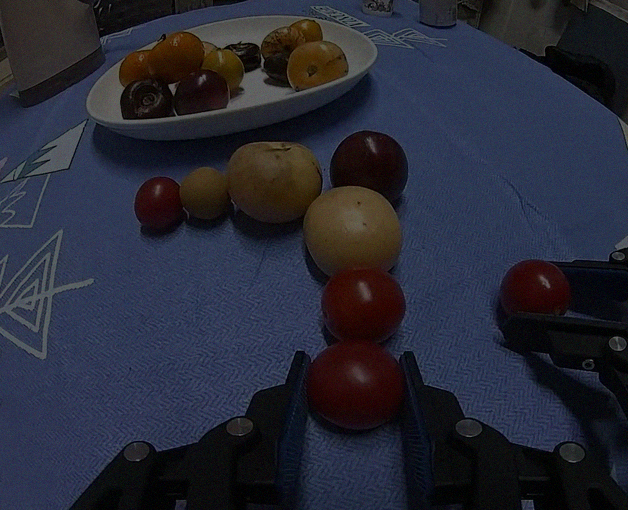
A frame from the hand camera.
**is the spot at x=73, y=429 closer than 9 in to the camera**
yes

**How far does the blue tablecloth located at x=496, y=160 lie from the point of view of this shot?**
That's 8.5 in.

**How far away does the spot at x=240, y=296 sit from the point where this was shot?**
5.9 in.

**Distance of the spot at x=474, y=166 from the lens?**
Depth: 8.3 in.

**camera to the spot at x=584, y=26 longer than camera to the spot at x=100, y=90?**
yes

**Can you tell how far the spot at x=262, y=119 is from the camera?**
Approximately 8.1 in.

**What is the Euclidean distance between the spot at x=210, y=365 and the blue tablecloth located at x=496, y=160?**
Estimated: 8.6 in.

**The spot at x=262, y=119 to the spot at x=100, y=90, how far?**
Straight line: 7.2 in.

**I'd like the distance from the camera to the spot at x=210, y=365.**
The spot at x=210, y=365 sits about 5.1 in away.

